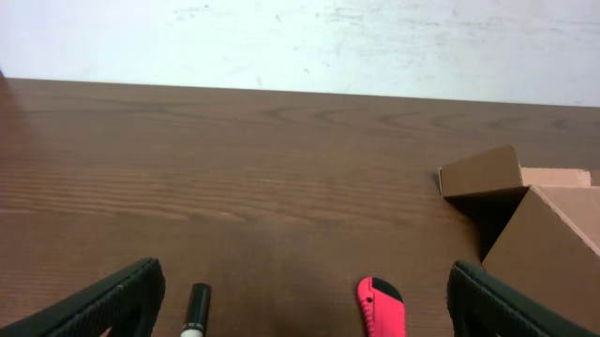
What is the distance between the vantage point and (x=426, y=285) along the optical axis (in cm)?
27.3

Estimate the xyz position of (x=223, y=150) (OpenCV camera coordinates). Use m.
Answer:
(-0.109, -0.026, 0.423)

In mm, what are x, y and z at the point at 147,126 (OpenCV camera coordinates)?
(-234, -63, 458)

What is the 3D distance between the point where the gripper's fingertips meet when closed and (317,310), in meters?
0.175

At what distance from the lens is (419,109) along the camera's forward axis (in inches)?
22.25

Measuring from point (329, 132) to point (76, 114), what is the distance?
0.400 meters

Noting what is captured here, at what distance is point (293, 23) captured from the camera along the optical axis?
50.7 centimetres

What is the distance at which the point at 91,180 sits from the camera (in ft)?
1.170

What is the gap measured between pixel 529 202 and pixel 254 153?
308mm

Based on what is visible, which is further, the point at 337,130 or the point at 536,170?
the point at 337,130

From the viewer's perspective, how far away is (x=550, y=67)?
1.819ft

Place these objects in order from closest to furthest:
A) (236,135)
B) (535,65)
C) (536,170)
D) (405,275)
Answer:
(405,275) < (536,170) < (236,135) < (535,65)

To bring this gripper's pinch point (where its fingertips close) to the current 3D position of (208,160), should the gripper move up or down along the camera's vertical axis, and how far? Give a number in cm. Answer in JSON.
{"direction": "up", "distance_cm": 4.5}

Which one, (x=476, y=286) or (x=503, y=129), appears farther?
(x=503, y=129)

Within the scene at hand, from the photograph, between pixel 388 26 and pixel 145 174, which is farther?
pixel 388 26

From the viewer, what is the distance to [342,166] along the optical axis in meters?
0.410

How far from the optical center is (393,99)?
0.592 metres

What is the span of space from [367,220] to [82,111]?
473mm

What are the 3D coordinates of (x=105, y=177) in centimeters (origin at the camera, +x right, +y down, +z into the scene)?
(-23.6, 1.0, 36.1)

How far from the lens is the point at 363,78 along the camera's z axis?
566 mm

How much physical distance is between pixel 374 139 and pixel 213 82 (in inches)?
12.61

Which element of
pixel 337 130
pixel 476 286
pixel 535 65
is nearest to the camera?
pixel 476 286

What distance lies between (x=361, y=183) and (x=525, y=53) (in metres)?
0.424

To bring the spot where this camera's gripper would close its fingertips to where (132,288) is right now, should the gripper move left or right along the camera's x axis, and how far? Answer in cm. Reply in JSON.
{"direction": "left", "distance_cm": 4.6}

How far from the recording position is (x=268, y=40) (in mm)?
525

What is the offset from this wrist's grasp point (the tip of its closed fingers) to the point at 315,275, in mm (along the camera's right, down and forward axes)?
(13, 63, 179)

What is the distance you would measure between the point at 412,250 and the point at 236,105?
0.374 meters
